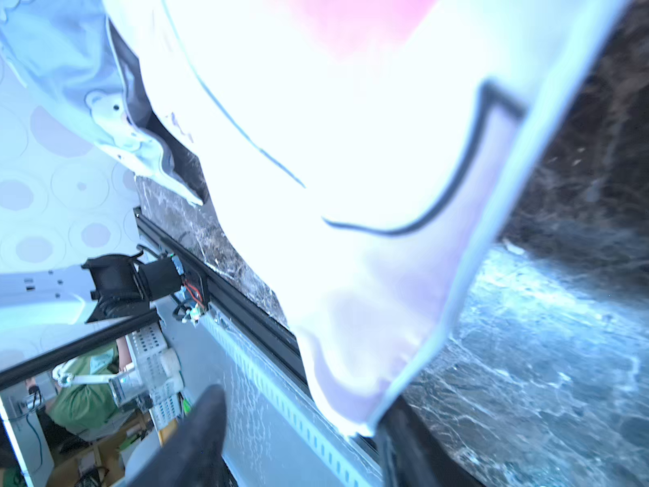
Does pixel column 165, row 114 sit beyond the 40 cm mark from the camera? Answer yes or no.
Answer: No.
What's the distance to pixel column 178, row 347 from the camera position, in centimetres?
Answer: The depth is 66.0 cm.
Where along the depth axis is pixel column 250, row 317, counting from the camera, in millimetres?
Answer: Roughly 335 mm.
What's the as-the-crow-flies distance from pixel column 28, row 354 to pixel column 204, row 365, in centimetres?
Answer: It's about 43.2 cm.
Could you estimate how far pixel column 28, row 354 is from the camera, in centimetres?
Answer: Estimated at 56.1 cm.
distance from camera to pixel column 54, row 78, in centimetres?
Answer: 27.1 cm or so.
